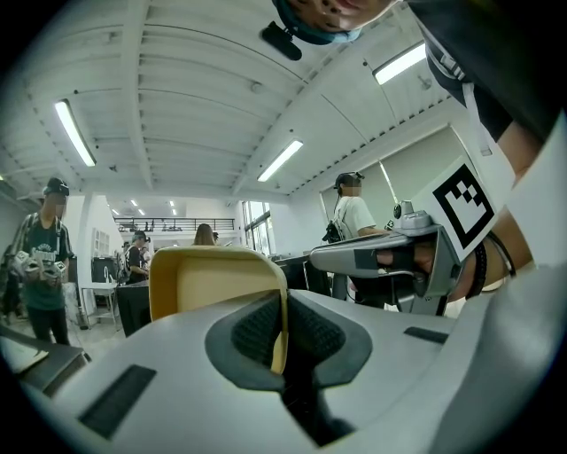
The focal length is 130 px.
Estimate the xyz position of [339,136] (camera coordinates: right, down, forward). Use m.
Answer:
(1.224, -1.859, 2.459)

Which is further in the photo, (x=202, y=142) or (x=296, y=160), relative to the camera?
(x=296, y=160)

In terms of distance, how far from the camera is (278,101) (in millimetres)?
1537

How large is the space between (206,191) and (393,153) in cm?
459.6

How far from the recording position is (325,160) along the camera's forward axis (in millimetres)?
3208

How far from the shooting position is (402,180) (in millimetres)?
2308

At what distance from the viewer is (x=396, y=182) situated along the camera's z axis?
2.413m

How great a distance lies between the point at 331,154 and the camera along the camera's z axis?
3.008m

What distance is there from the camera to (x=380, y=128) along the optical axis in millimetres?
2208

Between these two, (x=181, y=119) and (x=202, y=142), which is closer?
(x=181, y=119)

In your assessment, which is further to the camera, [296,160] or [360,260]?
[296,160]

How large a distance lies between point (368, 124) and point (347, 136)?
0.517 m

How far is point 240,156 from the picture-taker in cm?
247.9

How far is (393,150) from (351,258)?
3.574 meters

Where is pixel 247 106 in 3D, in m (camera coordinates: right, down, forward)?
(-0.495, -1.652, 1.510)

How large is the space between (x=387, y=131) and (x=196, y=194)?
4781 mm

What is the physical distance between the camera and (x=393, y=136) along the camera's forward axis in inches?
83.77

